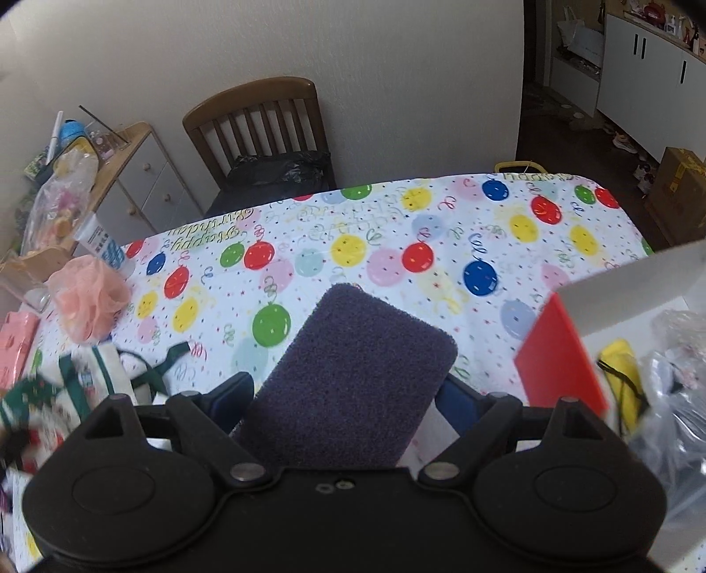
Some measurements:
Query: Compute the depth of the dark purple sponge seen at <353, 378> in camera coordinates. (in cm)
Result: About 12.2 cm.
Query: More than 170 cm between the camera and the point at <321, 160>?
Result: No.
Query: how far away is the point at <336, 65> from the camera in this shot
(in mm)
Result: About 820 mm.
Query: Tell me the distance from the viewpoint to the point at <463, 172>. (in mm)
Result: About 1195 mm.
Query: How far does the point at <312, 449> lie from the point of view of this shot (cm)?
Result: About 11.3 cm.
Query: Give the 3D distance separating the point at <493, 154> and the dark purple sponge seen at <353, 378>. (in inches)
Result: About 51.8 in.
